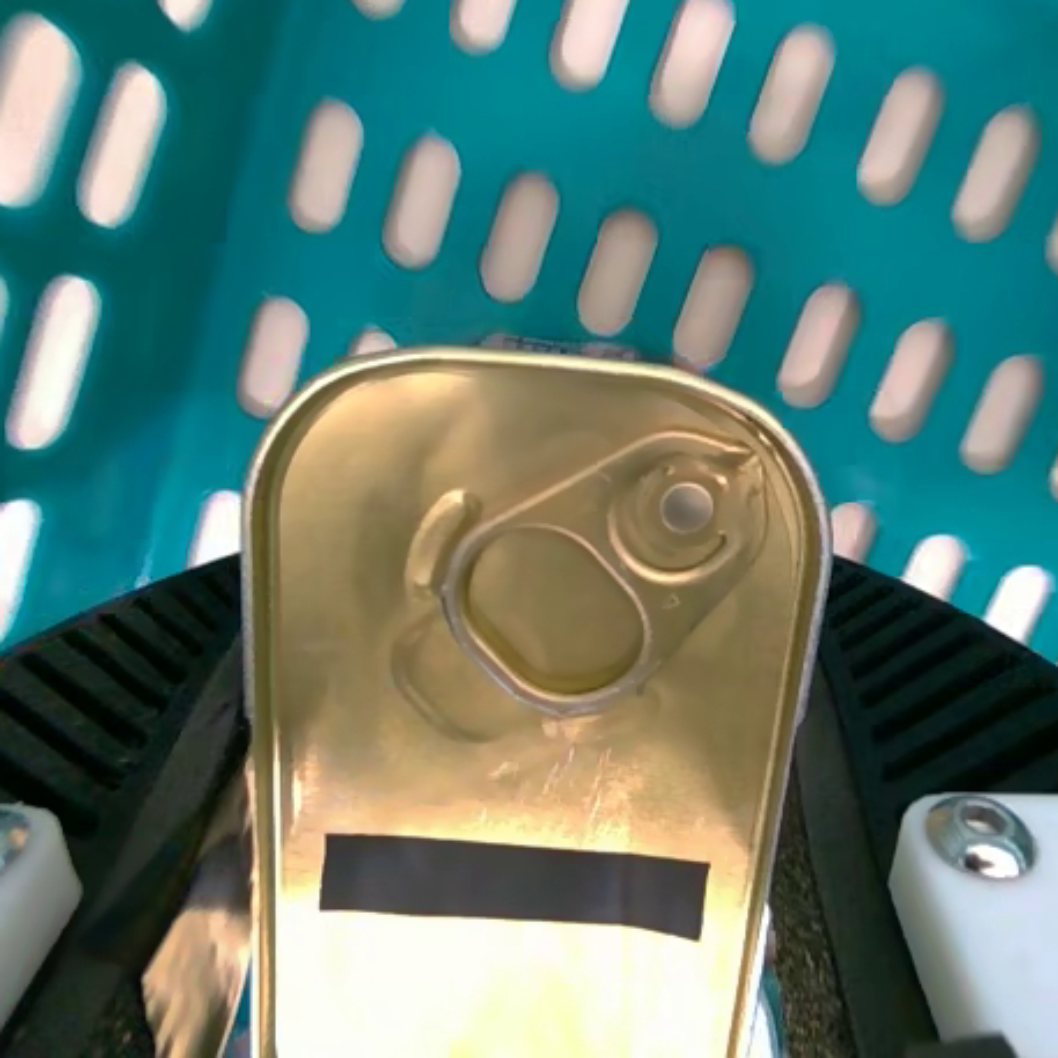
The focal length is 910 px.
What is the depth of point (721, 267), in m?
0.160
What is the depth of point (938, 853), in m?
0.066
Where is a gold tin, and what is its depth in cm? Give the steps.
Position in the image: (519, 769)
Edges: (248, 702), (795, 702)
Size in pixels = 795 - 248 = 547 px
Actual size: about 5.6 cm
Depth = focal length * actual size / size in pixels = 910 * 5.6 / 547 = 9.3 cm
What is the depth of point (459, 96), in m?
0.155
